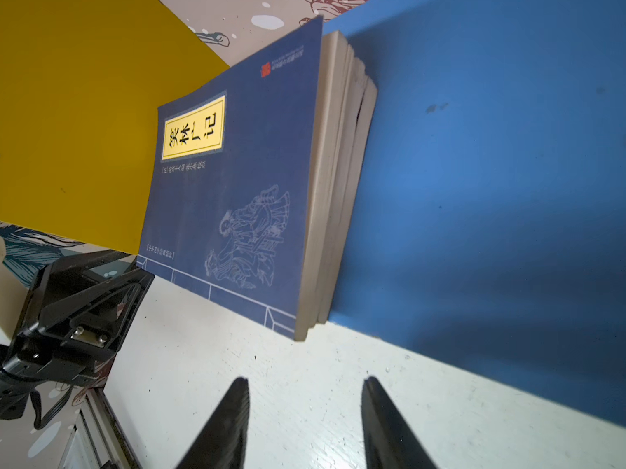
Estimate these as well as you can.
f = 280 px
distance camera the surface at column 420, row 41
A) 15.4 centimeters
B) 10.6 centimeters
A)
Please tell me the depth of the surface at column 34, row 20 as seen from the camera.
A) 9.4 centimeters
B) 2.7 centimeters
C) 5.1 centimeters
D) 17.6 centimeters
D)
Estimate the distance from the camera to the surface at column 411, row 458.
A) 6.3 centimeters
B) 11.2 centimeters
A)
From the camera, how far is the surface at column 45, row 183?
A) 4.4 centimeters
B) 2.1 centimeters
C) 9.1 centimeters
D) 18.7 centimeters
D)
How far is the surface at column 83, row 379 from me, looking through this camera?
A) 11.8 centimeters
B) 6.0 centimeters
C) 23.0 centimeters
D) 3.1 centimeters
C)
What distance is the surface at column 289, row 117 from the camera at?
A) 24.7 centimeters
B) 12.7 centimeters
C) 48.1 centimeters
B)
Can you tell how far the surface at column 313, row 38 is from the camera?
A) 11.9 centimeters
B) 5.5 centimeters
A)
